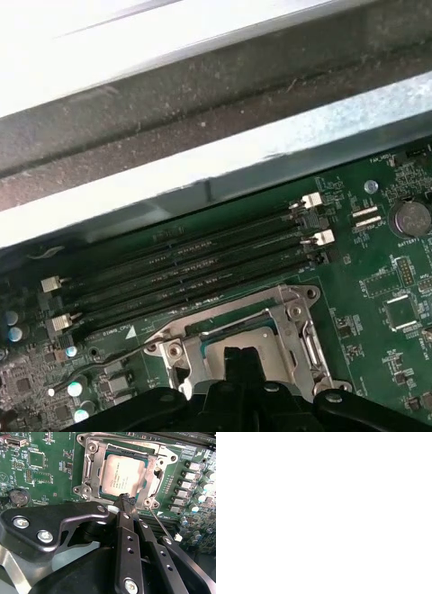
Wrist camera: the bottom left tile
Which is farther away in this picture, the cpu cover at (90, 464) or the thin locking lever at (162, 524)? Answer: thin locking lever
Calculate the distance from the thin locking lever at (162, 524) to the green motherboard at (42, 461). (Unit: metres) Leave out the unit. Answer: 0.156
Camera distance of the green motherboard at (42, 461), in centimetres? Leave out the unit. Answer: 17.9
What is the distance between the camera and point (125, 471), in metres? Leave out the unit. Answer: 0.170
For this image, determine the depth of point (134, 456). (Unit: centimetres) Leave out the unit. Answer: 16.7
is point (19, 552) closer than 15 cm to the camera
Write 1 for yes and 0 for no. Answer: 1
